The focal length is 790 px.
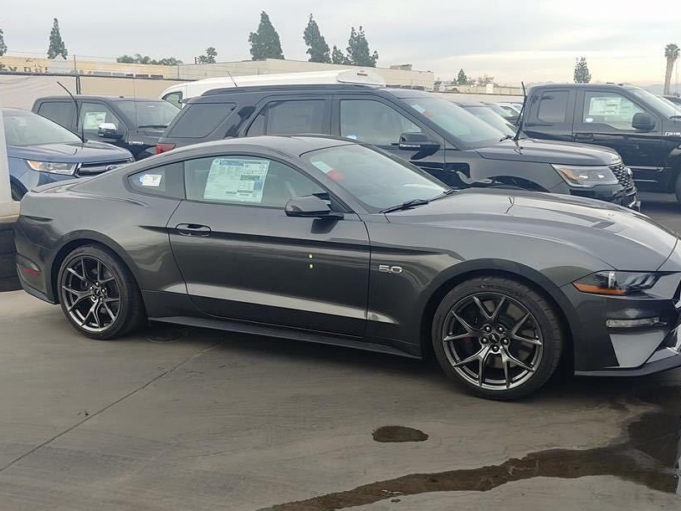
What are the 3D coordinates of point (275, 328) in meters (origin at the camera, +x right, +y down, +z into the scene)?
(-0.43, 0.48, 5.21)

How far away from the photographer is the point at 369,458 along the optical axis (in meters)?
3.86

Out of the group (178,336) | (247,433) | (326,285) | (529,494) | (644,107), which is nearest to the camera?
(529,494)

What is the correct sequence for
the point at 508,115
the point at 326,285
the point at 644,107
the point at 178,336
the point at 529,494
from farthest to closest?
the point at 508,115 → the point at 644,107 → the point at 178,336 → the point at 326,285 → the point at 529,494

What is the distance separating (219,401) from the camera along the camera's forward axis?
464cm

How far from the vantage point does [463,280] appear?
4.58 meters

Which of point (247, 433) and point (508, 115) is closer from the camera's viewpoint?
point (247, 433)

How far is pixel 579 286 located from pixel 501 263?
17.2 inches

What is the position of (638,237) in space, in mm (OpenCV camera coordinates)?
(1758, -104, 4637)

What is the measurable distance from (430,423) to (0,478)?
217 centimetres

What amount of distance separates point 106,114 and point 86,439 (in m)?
10.4

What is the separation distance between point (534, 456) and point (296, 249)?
1.97m

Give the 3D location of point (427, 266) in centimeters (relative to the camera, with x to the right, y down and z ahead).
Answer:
(51, 6, 463)

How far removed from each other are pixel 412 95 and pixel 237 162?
11.5 feet

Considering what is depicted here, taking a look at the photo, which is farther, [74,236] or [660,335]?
[74,236]

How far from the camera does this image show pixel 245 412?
447 centimetres

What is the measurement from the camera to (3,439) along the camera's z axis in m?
4.19

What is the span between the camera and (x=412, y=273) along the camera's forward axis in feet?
15.3

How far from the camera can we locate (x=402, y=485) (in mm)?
3595

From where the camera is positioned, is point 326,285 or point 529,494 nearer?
point 529,494

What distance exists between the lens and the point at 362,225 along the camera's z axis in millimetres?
4874

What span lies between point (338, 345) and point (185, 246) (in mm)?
1261

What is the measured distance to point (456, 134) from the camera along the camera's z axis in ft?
26.6
